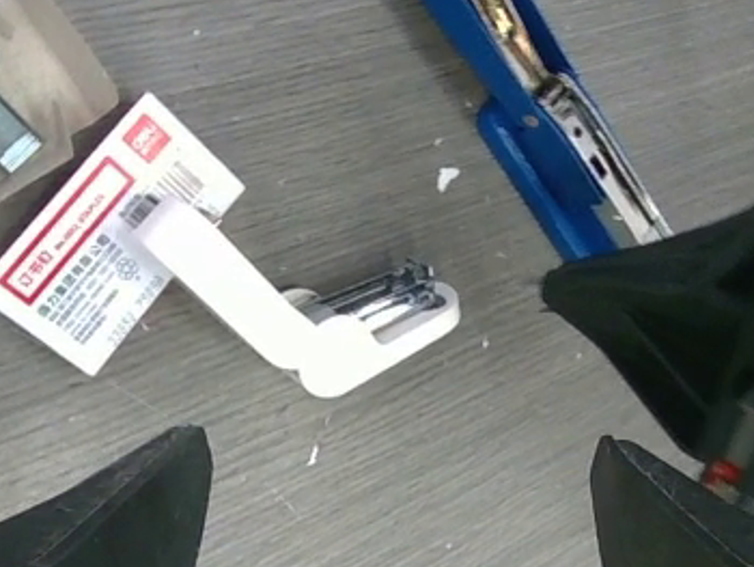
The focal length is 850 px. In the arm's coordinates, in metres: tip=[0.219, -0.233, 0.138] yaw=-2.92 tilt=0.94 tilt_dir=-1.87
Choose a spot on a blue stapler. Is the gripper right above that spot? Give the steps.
Blue stapler: at (546, 132)
Where the gripper would land: (165, 370)
Offset right in the picture ≈ 0.122 m
Offset up in the picture ≈ 0.078 m
Picture right, in the arm's axes = (cos(yaw), sin(yaw)) = (cos(-2.92), sin(-2.92)) = (-0.976, -0.220)
Picture up, in the arm's axes = (-sin(yaw), cos(yaw)) = (0.220, -0.976)
Move = offset right × picture right + offset up × picture up = 0.122 × (-0.976, -0.220) + 0.078 × (0.220, -0.976) = (-0.102, -0.103) m
New position = tip + move = (0.219, -0.233) + (-0.102, -0.103) = (0.117, -0.336) m
Distance to move = √((-0.102)² + (-0.103)²) = 0.145 m
Lined up (within 0.02 m)? 0.145 ≥ 0.02, so no
